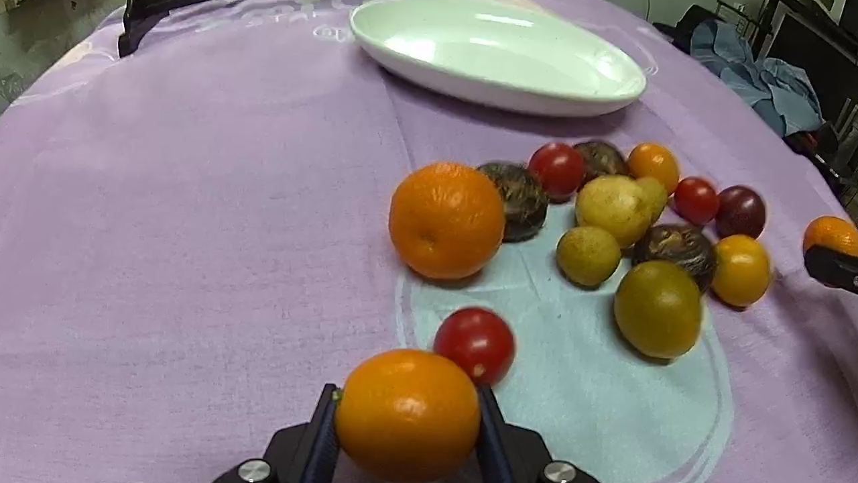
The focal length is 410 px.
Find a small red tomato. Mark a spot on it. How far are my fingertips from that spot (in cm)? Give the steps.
Where the fingertips would meet: at (404, 396), depth ~ 13.1 cm
Small red tomato: at (474, 339), depth ~ 12.4 cm
Forward = object depth - fingertip depth = 12.4 - 13.1 = -0.7 cm
Right of the fingertips ~ 2.1 cm
Down from the fingertips ~ -1.9 cm
Distance = sqrt(forward**2 + right**2 + down**2) = sqrt((-0.7)**2 + 2.1**2 + (-1.9)**2) = 2.9 cm
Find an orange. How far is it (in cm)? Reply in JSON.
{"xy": [407, 415], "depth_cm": 9.3}
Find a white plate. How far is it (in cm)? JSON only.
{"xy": [489, 52], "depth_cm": 32.2}
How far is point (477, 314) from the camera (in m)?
0.13
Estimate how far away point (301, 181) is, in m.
0.20
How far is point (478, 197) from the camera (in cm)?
14.5
